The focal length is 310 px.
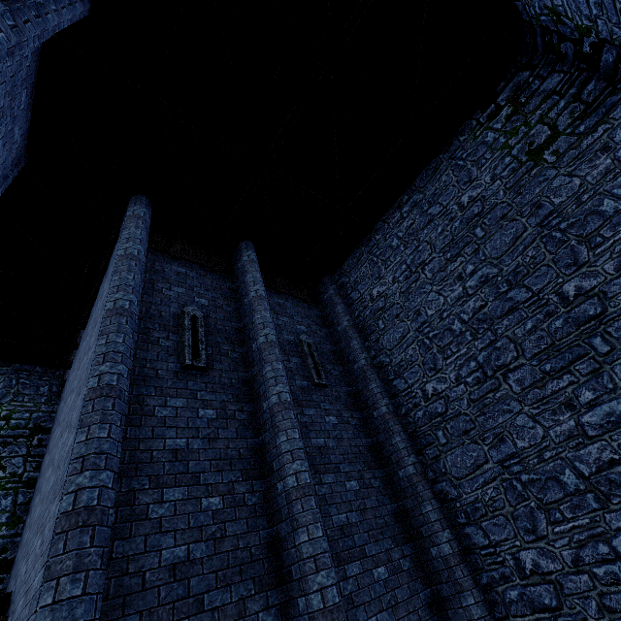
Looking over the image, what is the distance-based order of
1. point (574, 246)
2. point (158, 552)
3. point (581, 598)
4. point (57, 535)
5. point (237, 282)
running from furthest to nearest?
1. point (237, 282)
2. point (574, 246)
3. point (581, 598)
4. point (158, 552)
5. point (57, 535)

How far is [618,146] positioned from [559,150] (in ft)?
3.20

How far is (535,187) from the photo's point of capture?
6.87 meters

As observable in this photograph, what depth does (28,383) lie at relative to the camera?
1064cm

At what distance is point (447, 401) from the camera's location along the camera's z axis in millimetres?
7203

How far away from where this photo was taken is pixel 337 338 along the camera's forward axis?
33.3 ft

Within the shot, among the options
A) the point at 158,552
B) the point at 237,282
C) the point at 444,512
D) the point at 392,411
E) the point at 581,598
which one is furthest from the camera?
the point at 237,282

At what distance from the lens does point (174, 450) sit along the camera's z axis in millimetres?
5039

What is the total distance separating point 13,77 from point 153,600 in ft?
25.1

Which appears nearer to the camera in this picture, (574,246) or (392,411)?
(574,246)

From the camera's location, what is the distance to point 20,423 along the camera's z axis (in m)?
9.83

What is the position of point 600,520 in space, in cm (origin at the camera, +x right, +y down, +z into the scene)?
(457, 331, 489)

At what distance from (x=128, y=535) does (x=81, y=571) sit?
109 cm

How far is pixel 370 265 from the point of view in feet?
33.7

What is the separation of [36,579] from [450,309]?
834cm

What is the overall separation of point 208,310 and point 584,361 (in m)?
7.76

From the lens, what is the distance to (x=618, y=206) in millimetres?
5676

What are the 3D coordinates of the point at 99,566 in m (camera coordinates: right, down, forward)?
(-2.15, 2.61, 3.17)

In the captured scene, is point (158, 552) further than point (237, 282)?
No

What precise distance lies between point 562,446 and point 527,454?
591mm

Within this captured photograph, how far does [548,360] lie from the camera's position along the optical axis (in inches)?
233

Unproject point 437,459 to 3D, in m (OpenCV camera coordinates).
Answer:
(2.88, 3.39, 7.07)

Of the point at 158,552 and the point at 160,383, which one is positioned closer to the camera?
the point at 158,552
